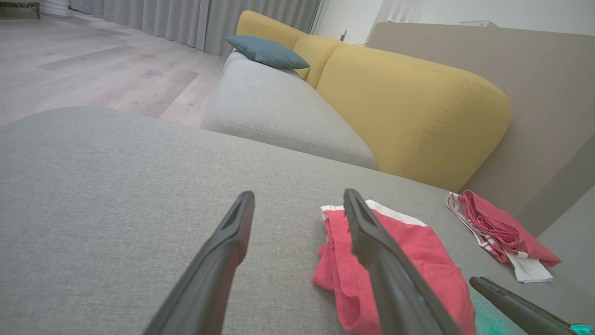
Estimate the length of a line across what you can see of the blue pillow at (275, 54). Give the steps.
Physical size ~ 65.2 cm
Opposite edges: (226, 37), (309, 66)
Apparent size = sqrt((309 - 226)**2 + (66 - 37)**2) = 88 px
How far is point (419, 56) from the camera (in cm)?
118.3
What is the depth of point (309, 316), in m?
0.192
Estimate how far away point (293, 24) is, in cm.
327.4
